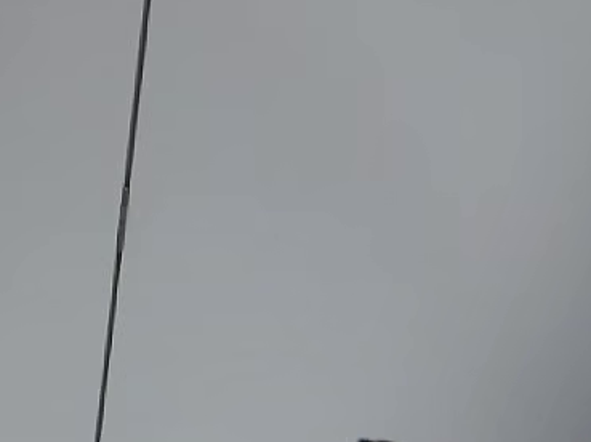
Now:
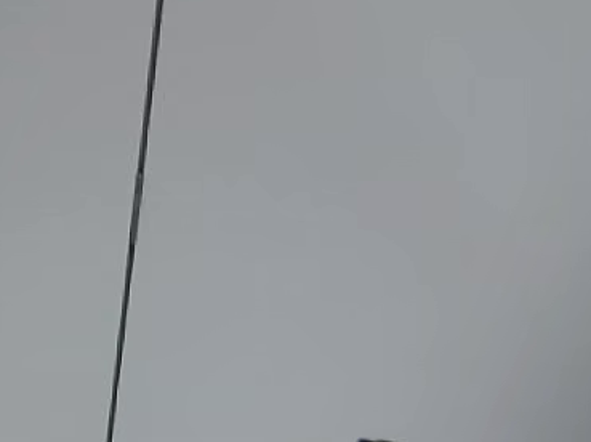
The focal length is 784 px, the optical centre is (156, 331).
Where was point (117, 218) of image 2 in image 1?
[106, 225]
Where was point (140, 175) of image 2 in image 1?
[126, 184]
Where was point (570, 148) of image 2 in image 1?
[529, 157]
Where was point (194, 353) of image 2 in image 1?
[180, 352]
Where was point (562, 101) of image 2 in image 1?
[520, 114]
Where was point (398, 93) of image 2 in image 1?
[367, 107]
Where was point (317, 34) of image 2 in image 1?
[291, 52]
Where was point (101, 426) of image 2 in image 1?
[92, 424]
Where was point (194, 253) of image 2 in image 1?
[179, 258]
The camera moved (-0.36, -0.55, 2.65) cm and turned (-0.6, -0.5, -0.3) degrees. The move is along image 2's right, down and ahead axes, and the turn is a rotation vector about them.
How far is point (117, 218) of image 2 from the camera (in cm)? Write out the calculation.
Same point in image 1: (106, 225)
Lens distortion: small
With the camera's turn undone = (106, 225) rotated by (0.6, 0.5, 0.3) degrees = (113, 216)
Disparity in x = 113 - 117 = -4 px, too small to triangulate
Estimated depth: about 48.6 cm
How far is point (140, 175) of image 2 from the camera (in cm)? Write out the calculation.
Same point in image 1: (126, 184)
Lens distortion: small
With the camera's turn undone = (126, 184) rotated by (0.6, 0.5, 0.3) degrees = (134, 175)
Disparity in x = 134 - 140 = -6 px, too small to triangulate
Estimated depth: about 47.2 cm
